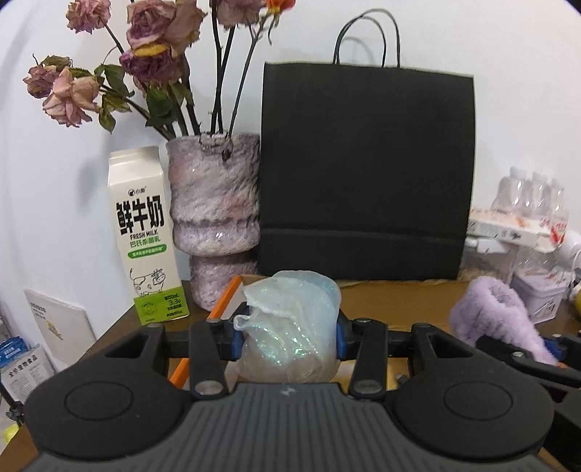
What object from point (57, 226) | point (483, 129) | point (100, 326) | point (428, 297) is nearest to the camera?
point (428, 297)

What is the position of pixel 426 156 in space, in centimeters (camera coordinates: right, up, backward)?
(15.5, 9.6, -26.6)

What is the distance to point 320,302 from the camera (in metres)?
0.124

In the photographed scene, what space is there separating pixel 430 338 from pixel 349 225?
23.2 cm

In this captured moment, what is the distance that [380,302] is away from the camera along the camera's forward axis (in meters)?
0.321

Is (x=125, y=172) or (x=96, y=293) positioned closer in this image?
(x=125, y=172)

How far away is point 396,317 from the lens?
1.070ft

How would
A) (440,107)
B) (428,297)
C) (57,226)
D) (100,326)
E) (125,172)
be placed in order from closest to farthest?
1. (440,107)
2. (125,172)
3. (428,297)
4. (57,226)
5. (100,326)

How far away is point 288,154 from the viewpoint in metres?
0.295

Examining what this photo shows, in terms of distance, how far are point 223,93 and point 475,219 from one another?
1.368ft

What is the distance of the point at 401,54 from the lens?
321 millimetres

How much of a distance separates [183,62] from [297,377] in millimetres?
286

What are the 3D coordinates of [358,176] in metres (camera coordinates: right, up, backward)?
(0.078, 0.073, -0.291)

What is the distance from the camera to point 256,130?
1.331ft

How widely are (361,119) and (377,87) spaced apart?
0.044 metres

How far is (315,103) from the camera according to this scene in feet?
0.900

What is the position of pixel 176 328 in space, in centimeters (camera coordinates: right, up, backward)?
(-15.4, -11.8, -33.6)

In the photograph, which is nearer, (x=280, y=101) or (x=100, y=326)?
(x=280, y=101)

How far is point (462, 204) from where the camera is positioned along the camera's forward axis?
0.887 feet

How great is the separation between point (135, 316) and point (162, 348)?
0.335m

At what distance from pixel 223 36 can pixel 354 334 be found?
0.343m

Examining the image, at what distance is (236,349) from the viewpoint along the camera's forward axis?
101 millimetres

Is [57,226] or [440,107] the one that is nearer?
[440,107]
